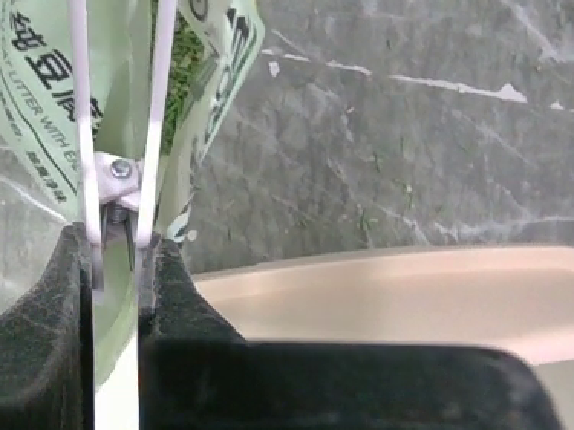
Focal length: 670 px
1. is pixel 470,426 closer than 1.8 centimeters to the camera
no
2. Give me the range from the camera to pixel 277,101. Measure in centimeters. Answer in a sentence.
Its depth is about 40.6 centimeters.
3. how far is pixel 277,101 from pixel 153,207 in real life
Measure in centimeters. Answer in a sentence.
They're about 28.3 centimeters apart.
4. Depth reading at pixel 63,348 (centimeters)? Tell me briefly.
About 8.1 centimeters from the camera.
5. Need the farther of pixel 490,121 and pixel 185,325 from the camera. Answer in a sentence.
Pixel 490,121 sits farther back.
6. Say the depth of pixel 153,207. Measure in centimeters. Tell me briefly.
About 13.2 centimeters from the camera.
